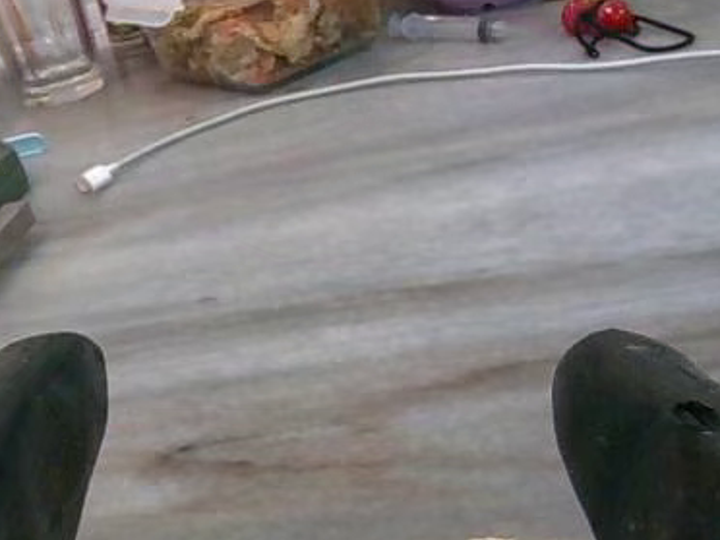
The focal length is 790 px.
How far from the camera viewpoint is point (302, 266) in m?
0.258

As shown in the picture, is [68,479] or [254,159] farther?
[254,159]

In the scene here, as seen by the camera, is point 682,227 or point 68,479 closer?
point 68,479

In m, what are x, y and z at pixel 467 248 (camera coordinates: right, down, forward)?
(0.033, -0.006, 0.253)

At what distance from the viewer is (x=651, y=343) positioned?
96 mm

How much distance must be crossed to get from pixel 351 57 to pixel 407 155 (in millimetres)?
144

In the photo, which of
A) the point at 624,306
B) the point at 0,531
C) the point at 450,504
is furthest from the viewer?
the point at 624,306

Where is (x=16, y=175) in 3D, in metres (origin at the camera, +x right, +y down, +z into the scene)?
(-0.157, -0.044, 0.351)

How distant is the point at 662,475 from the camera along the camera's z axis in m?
0.078

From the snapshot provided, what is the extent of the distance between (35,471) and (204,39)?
385 mm

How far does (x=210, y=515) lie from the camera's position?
0.555 feet

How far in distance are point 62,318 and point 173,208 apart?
77mm

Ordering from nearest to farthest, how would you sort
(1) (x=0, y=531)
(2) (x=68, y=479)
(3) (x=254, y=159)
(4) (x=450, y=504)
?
(1) (x=0, y=531)
(2) (x=68, y=479)
(4) (x=450, y=504)
(3) (x=254, y=159)

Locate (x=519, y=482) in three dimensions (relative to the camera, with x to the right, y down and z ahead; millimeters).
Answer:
(33, 45, 167)

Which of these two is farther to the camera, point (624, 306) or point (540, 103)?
point (540, 103)

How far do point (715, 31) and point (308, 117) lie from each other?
18.9cm

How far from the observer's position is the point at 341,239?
270 mm

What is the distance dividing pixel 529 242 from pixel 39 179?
23.6cm

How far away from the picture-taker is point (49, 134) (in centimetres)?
42.0

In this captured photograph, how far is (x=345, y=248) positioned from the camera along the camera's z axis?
26.4 cm

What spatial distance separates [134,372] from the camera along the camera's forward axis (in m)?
0.220

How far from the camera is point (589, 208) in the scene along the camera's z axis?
0.263 m

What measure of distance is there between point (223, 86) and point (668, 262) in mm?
285
